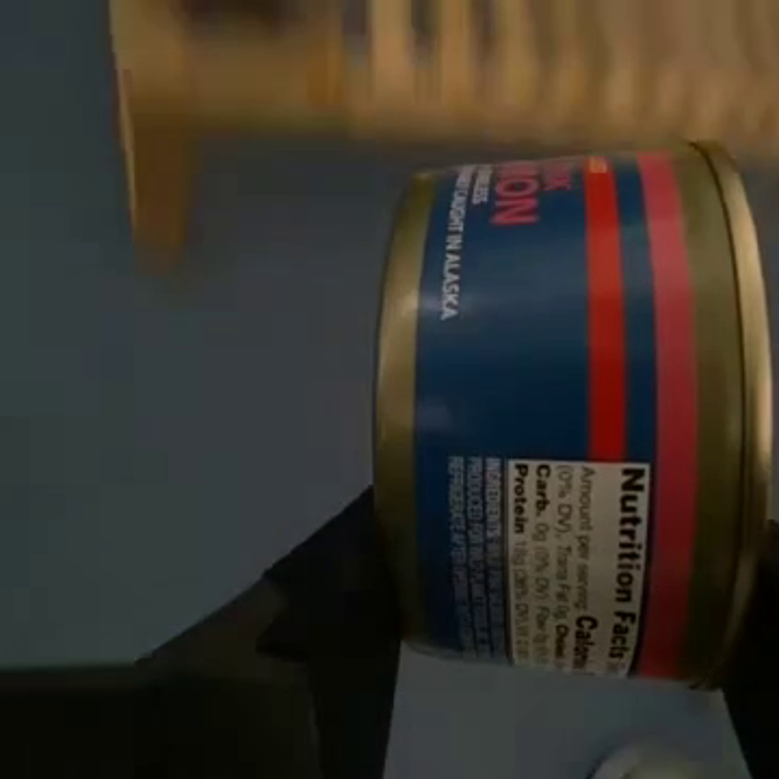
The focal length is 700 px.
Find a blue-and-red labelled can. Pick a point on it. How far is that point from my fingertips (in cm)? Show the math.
Where the fingertips would meet: at (550, 518), depth ≈ 11.0 cm
Blue-and-red labelled can: at (574, 379), depth ≈ 7.4 cm
Forward = object depth - fingertip depth = 7.4 - 11.0 = -3.6 cm
Right of the fingertips ≈ -0.1 cm
Down from the fingertips ≈ -2.1 cm
Total distance = sqrt(forward^2 + right^2 + down^2) = sqrt((-3.6)^2 + (-0.1)^2 + (-2.1)^2) = 4.2 cm
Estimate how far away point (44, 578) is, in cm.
32.6
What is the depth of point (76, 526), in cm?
33.5
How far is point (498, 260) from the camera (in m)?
0.080
